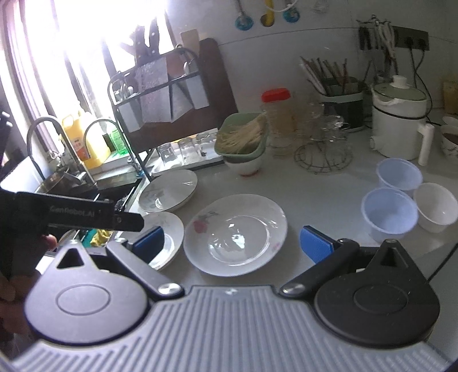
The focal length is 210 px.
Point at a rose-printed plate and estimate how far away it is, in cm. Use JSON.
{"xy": [235, 233], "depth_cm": 42.3}
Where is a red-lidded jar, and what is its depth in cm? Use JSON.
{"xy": [276, 114], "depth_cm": 58.8}
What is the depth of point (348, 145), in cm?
57.8
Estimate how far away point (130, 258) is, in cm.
7.1
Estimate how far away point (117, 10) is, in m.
0.54
